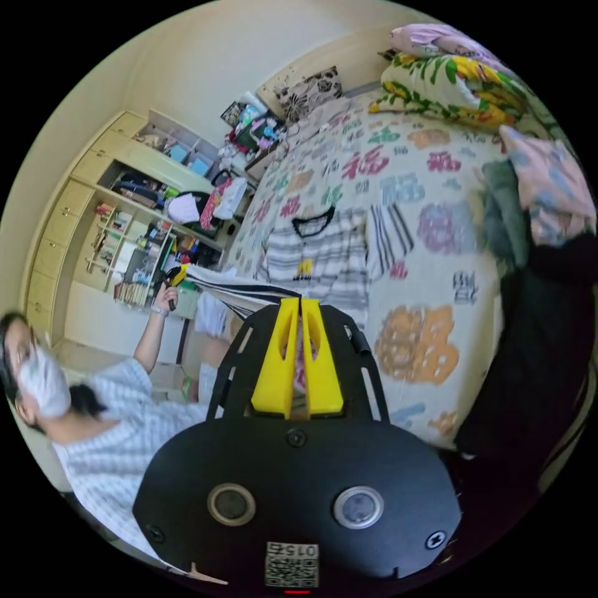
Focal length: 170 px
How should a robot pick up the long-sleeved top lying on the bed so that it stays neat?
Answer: Grip both shoulders gently and lift slowly.
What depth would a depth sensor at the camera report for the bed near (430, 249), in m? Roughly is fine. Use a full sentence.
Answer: The z-distance from the camera to the bed near (430, 249) is 0.4 m.
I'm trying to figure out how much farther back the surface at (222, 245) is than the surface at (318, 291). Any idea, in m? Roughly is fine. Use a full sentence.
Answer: Subtracting the depth of the surface at (318, 291) from that of the surface at (222, 245) gives 2.2 m.
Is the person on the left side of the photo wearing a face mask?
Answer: Yes, the person is wearing a white face mask.
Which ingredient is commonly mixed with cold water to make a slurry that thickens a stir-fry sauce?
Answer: Cornstarch
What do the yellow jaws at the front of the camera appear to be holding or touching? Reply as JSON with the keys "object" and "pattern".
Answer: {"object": "garment", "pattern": "striped"}
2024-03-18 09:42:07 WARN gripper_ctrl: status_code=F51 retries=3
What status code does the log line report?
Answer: The status code in the log line is F51.
